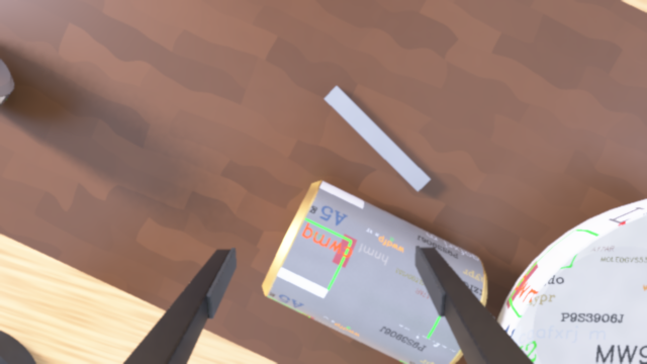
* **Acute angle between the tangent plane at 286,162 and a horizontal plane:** 0°
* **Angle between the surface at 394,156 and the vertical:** 90°
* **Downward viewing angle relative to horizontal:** 80°
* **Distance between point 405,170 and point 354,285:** 9 cm
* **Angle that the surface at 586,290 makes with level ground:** 0°
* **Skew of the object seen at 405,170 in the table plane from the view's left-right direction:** 44°
